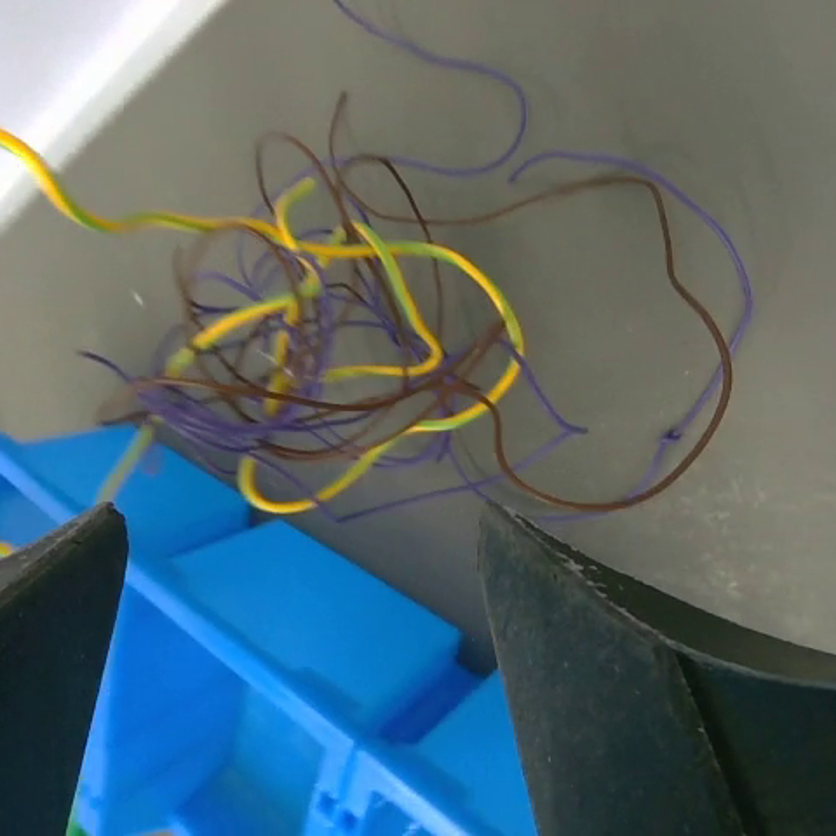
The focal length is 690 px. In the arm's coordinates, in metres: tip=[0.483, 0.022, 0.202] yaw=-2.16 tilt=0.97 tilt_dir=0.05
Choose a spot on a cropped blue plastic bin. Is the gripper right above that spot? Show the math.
Cropped blue plastic bin: pixel (455, 782)
Where the gripper would land: (588, 424)
Offset right in the picture: about -0.008 m
Offset up in the picture: about -0.121 m
Picture right, in the arm's axes = (cos(yaw), sin(yaw)) = (cos(-2.16), sin(-2.16)) = (-0.556, -0.831)
Picture up, in the arm's axes = (-sin(yaw), cos(yaw)) = (0.831, -0.556)
Move = offset right * picture right + offset up * picture up = -0.008 * (-0.556, -0.831) + (-0.121) * (0.831, -0.556) = (-0.096, 0.074) m
Target = tip + move = (0.483, 0.022) + (-0.096, 0.074) = (0.387, 0.096) m
Length of the move = sqrt((-0.096)^2 + 0.074^2) = 0.121 m
Lined up (within 0.02 m)? 0.121 >= 0.02, so no
